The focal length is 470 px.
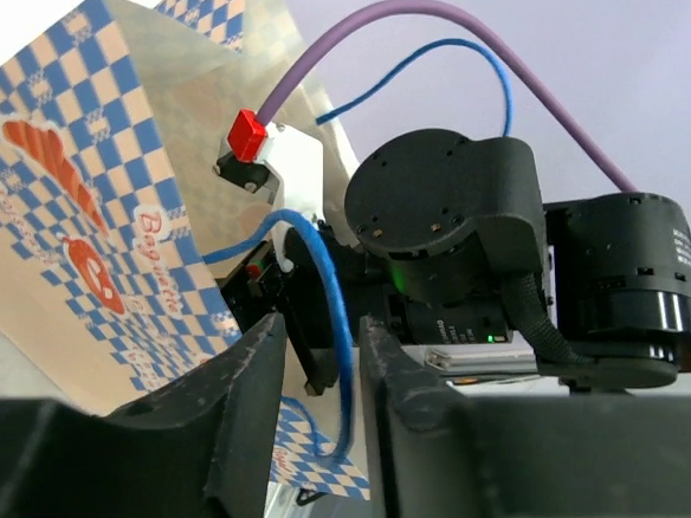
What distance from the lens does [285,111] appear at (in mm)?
286

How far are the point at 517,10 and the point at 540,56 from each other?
0.057 metres

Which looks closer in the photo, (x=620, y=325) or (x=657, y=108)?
(x=620, y=325)

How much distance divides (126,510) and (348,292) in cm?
21.2

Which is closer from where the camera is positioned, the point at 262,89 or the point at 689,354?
the point at 689,354

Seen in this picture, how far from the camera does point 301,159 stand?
263 mm

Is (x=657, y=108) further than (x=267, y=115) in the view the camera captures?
Yes

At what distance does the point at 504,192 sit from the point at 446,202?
0.069 ft

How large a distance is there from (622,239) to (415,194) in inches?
3.99

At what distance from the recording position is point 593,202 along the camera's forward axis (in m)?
0.222

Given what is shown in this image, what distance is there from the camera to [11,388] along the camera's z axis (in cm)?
35.4

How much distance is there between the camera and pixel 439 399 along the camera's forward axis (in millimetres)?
79

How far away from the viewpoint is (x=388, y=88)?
0.606 metres

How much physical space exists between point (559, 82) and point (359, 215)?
46.5 centimetres

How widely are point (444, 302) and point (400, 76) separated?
45.8cm

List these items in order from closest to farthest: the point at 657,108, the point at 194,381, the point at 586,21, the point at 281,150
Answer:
the point at 194,381 → the point at 281,150 → the point at 586,21 → the point at 657,108

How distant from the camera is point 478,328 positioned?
0.767ft

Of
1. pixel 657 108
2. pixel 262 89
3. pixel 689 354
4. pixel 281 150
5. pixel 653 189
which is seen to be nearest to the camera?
pixel 689 354

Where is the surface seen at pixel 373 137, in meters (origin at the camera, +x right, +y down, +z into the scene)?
(0.039, -0.170, 0.657)

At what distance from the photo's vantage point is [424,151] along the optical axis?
0.191 m

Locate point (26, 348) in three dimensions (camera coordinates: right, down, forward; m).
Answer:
(-0.253, 0.071, 0.358)

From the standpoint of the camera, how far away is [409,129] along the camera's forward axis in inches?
25.03

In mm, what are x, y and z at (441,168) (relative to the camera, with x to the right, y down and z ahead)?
(38, -36, 185)
